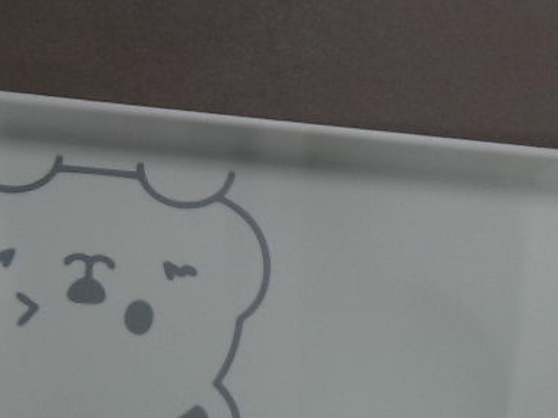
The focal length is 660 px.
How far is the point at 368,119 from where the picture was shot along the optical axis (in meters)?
0.203

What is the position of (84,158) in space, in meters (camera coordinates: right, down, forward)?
(-0.056, -0.015, 0.188)

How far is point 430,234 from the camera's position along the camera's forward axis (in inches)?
7.94

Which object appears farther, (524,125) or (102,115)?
(524,125)

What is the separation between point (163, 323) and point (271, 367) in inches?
1.31

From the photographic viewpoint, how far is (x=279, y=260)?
0.194 m

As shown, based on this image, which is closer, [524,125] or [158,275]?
[158,275]

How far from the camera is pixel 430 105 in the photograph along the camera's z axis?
207 millimetres

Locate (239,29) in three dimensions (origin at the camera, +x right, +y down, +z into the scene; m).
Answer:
(-0.012, -0.054, 0.200)

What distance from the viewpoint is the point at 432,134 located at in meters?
0.206

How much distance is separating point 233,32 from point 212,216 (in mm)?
56

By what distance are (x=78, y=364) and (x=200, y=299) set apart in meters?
0.039

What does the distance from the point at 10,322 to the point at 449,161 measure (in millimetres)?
135

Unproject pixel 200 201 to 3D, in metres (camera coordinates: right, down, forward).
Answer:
(-0.023, -0.002, 0.192)

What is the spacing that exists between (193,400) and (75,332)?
0.038 meters

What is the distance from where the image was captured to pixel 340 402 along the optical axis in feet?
0.633

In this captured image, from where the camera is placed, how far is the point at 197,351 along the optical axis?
0.188 metres

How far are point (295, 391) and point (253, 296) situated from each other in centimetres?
3.0

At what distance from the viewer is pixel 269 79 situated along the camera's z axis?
200mm

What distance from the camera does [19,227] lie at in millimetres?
184
